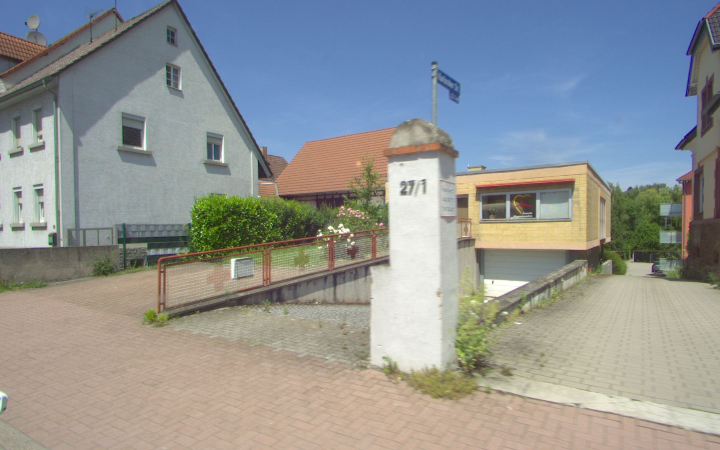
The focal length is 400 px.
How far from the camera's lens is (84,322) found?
6.48m

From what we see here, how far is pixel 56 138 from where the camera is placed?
15088 mm

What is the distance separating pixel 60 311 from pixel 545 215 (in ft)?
53.5

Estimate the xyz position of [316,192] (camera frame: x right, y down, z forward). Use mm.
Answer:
(-3247, -2315, 30122)

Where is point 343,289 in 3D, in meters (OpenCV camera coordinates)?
(-0.43, 1.60, 10.22)

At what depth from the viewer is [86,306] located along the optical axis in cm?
770

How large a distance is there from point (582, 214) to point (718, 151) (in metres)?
5.64

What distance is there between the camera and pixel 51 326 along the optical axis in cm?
632

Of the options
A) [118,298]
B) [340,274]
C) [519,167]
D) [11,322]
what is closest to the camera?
[11,322]

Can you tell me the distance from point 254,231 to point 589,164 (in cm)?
1325

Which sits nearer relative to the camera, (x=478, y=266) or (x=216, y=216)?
(x=216, y=216)

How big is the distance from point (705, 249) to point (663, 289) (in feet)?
24.0

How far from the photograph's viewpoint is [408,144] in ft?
12.9

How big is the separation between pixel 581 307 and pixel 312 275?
592cm

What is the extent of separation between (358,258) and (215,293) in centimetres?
452

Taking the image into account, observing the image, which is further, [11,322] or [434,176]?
[11,322]

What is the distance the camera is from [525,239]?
17.0 metres

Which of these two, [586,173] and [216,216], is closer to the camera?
[216,216]

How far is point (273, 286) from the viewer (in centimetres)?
841

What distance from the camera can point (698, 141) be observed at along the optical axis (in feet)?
61.3

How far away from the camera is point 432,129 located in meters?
3.81

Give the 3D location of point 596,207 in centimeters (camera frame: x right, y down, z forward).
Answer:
(1101, -77, 1861)

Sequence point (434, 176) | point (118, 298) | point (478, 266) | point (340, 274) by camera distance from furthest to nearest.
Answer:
1. point (478, 266)
2. point (340, 274)
3. point (118, 298)
4. point (434, 176)
